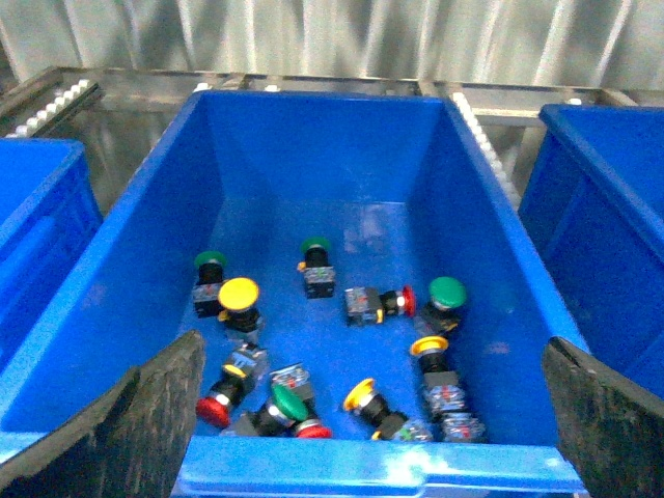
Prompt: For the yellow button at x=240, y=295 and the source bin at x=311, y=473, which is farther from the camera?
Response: The yellow button.

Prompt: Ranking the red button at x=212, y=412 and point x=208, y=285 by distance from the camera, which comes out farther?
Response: Point x=208, y=285.

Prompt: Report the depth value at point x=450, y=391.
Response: About 14.7 in.

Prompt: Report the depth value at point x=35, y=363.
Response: About 9.4 in.

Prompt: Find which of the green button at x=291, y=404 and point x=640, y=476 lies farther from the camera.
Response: The green button at x=291, y=404.

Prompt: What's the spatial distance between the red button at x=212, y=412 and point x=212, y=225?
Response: About 12.2 in.

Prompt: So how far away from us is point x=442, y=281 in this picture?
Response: About 17.2 in.

